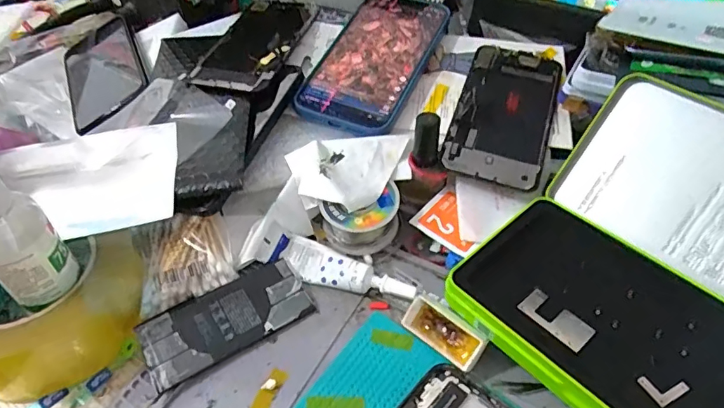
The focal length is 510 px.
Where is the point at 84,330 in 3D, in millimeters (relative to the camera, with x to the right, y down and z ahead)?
(-165, 75, 301)

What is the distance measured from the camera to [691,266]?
0.304 meters

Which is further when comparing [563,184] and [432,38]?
[432,38]

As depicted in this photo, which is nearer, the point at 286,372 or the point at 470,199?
the point at 286,372

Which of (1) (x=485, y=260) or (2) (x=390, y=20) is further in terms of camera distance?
(2) (x=390, y=20)

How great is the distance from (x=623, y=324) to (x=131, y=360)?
0.288 m

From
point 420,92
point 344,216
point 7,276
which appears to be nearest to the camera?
point 7,276

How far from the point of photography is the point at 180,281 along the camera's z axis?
318 millimetres

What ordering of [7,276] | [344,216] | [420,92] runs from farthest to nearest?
1. [420,92]
2. [344,216]
3. [7,276]

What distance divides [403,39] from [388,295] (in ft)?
0.744

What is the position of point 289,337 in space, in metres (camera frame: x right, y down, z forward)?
(-0.045, 0.082, 0.313)

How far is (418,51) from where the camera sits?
424mm

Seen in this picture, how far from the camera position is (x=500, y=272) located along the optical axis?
1.005ft

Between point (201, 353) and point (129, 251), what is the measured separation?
7.6 centimetres

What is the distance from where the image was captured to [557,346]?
0.903ft

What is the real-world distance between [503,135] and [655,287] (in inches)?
5.63

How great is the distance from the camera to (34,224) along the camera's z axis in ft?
0.884

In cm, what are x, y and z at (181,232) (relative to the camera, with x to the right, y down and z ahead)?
(-12.1, 1.9, 33.8)

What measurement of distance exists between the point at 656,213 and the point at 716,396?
0.113 metres

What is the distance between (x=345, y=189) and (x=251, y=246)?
0.074 m

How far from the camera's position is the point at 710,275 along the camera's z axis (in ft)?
0.980

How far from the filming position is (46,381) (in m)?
0.303

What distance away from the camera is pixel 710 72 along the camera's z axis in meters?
0.333
